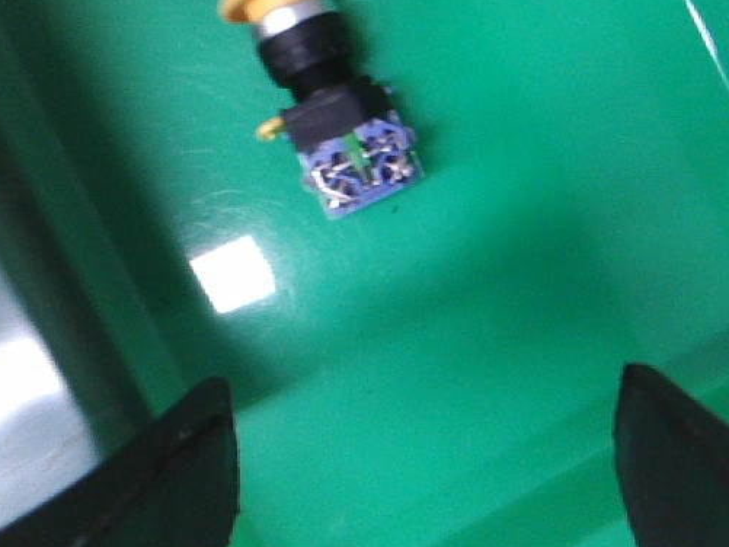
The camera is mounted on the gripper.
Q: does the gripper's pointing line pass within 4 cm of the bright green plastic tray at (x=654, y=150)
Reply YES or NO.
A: NO
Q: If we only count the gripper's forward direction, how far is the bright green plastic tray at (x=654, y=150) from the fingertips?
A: 153 mm
